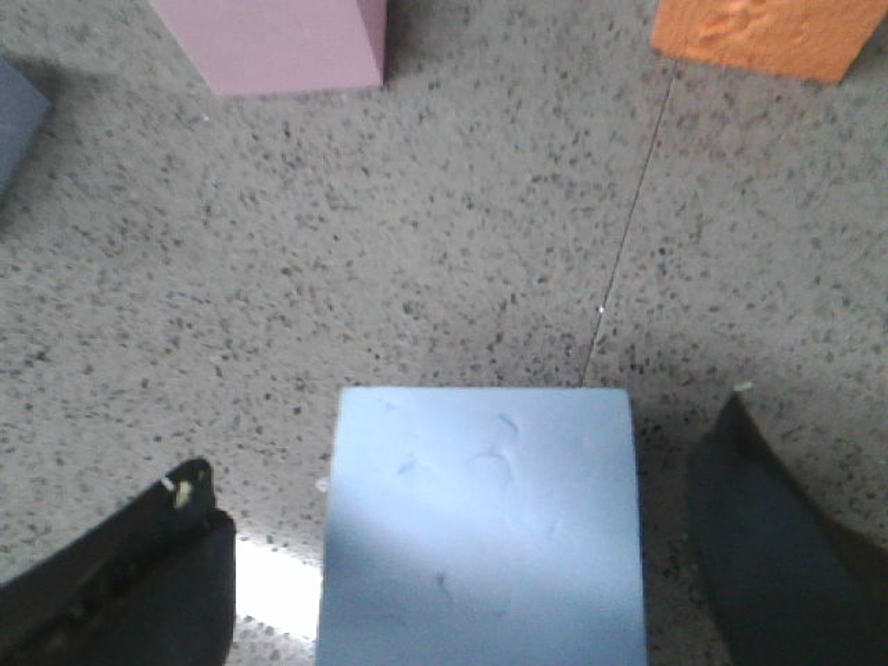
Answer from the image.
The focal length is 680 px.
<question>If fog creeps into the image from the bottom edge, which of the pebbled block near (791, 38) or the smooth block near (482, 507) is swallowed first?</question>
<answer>The smooth block.</answer>
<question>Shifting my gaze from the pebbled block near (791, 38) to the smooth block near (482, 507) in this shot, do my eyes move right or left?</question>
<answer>Left.</answer>
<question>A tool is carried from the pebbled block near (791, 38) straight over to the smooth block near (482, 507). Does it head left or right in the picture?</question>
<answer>Left.</answer>
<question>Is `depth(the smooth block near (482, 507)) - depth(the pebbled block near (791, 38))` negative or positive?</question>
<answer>Negative.</answer>
